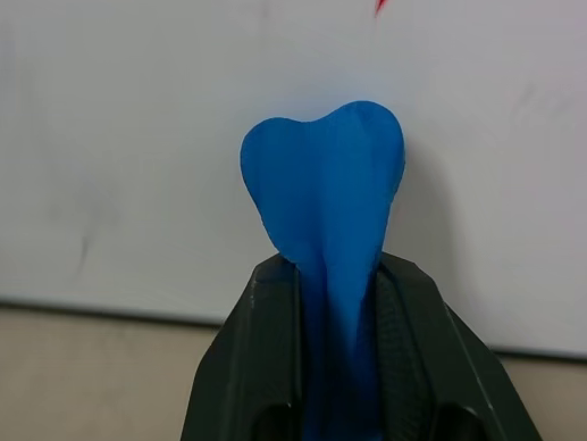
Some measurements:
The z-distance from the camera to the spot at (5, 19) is 0.111 m.
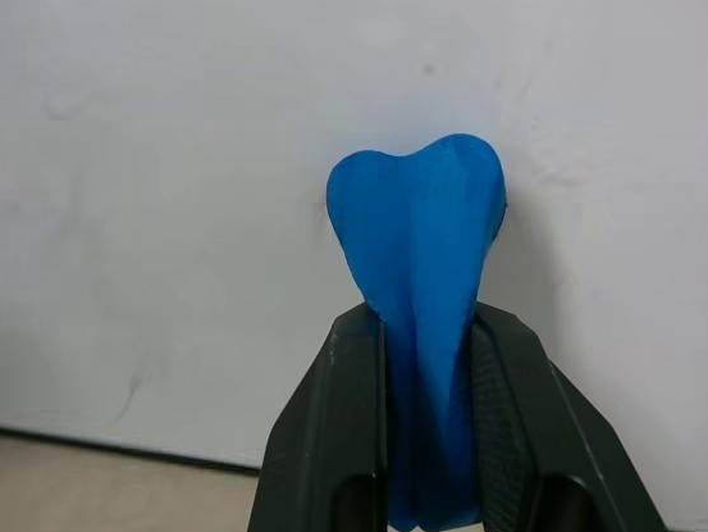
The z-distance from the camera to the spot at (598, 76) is 0.098 m.
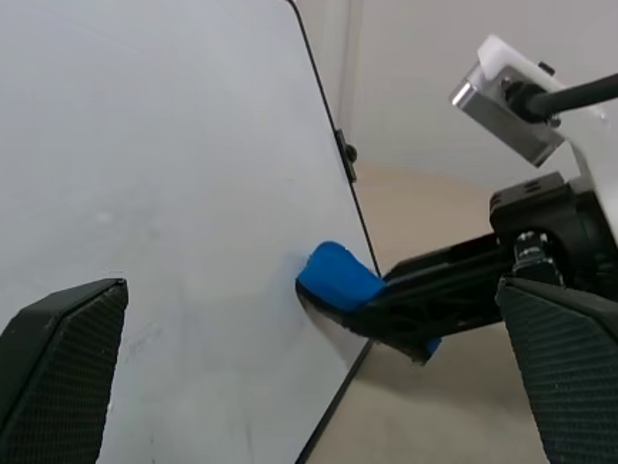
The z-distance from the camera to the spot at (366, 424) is 0.231 m.
